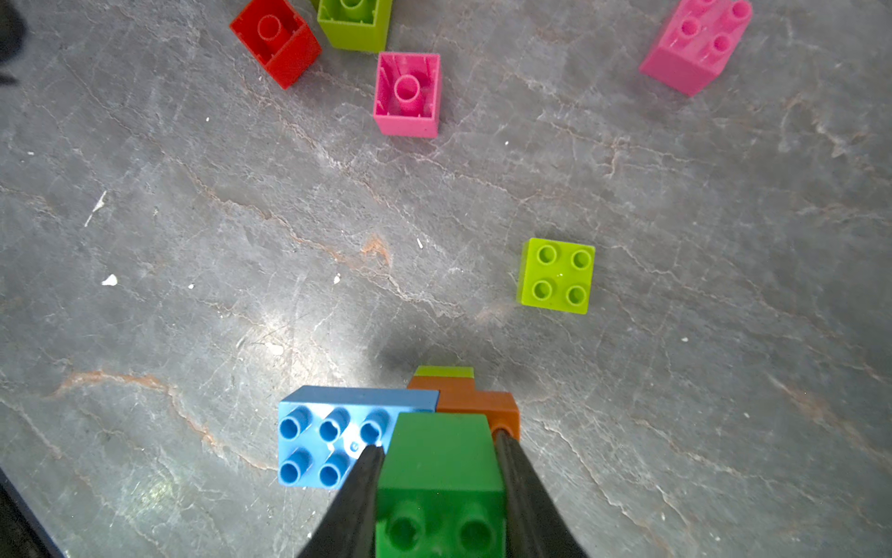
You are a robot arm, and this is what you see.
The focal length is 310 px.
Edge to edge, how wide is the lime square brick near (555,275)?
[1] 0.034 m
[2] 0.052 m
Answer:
1
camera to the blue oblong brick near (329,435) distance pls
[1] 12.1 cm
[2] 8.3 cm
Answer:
1
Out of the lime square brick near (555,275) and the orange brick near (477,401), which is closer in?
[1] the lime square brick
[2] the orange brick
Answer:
2
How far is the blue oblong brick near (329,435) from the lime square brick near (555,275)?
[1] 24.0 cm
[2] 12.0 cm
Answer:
2
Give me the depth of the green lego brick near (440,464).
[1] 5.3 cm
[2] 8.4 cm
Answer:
2
